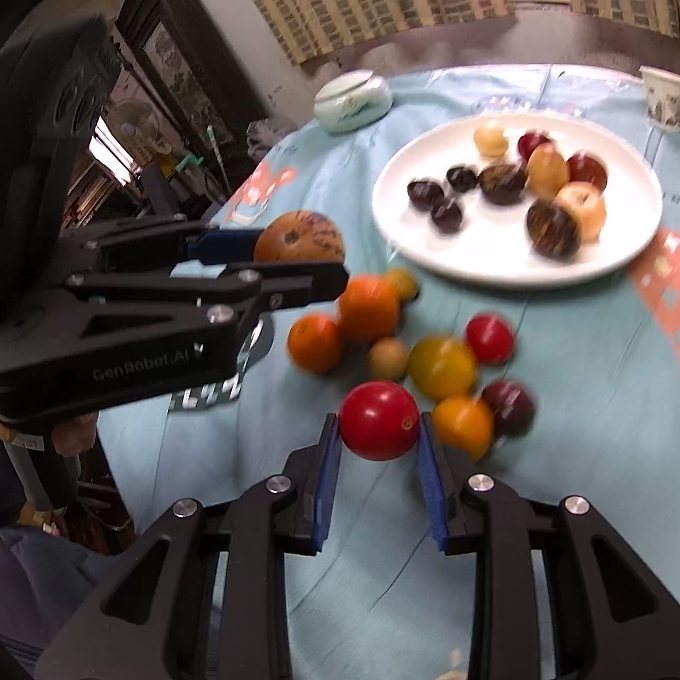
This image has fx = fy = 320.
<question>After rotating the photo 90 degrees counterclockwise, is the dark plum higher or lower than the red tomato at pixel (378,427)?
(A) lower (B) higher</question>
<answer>B</answer>
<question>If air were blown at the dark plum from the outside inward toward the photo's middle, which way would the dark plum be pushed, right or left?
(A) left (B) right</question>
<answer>A</answer>
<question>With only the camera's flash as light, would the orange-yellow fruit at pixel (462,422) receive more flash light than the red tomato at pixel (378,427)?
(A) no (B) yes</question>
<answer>A</answer>
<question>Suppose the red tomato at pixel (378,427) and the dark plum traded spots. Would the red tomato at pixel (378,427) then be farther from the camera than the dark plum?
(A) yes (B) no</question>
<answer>A</answer>
